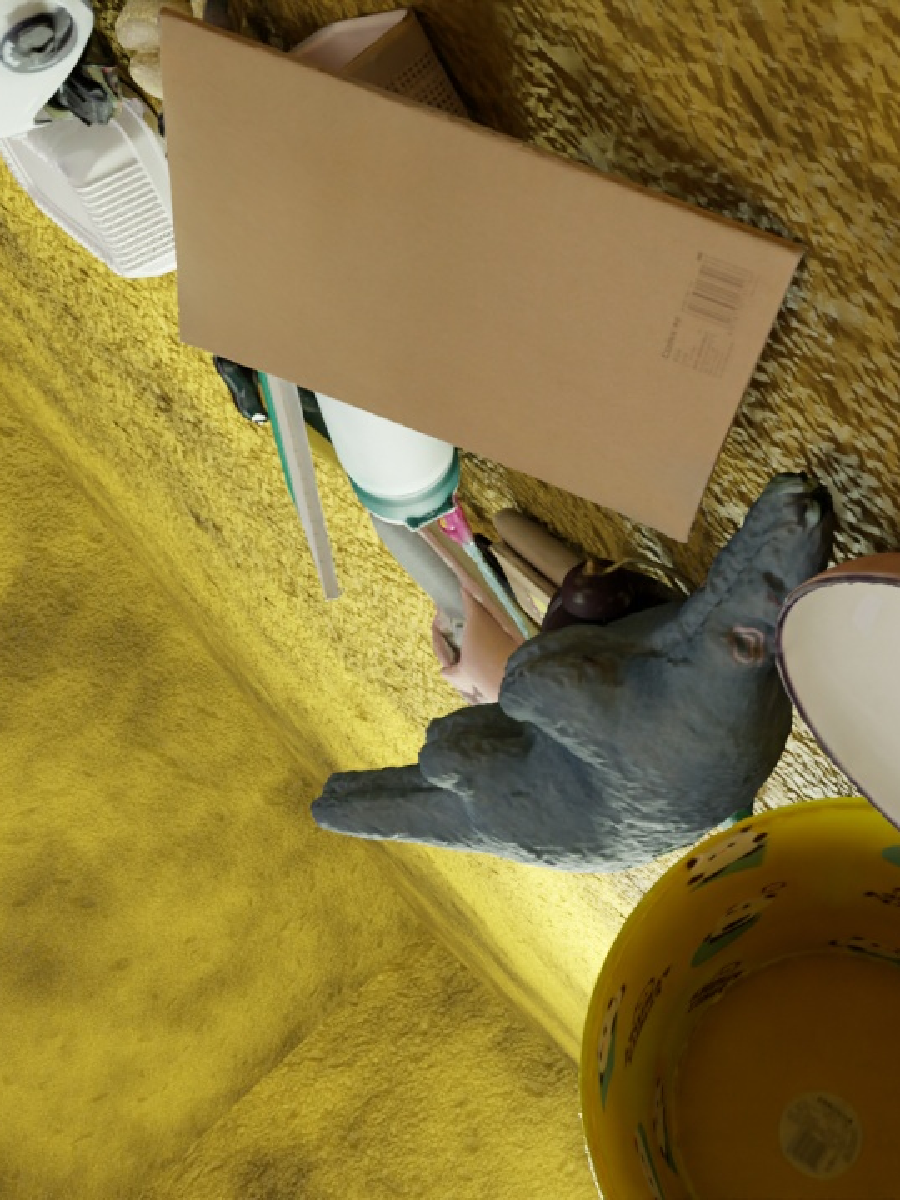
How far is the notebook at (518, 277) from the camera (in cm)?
52.3
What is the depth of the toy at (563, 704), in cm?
65.8
